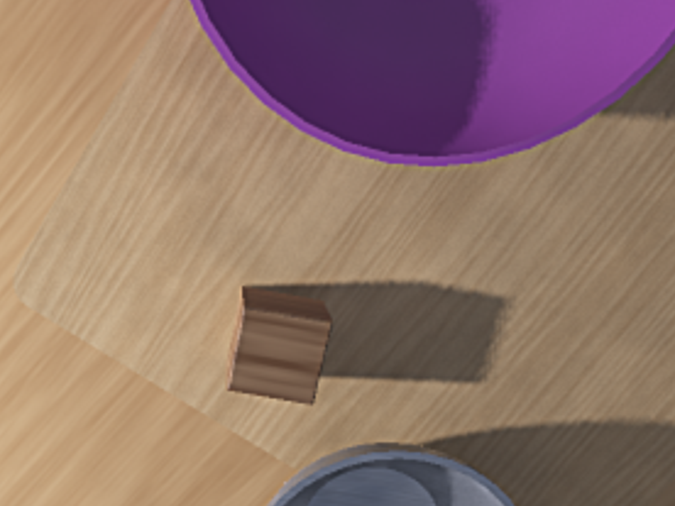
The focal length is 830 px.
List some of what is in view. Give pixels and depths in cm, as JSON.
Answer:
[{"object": "cube", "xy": [277, 345], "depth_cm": 29.8}]

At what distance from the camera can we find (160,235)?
12.49 inches

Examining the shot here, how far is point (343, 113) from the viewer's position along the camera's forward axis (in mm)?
291

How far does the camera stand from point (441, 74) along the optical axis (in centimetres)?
30.9

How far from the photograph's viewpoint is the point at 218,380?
0.33 meters

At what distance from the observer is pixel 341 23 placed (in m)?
0.31
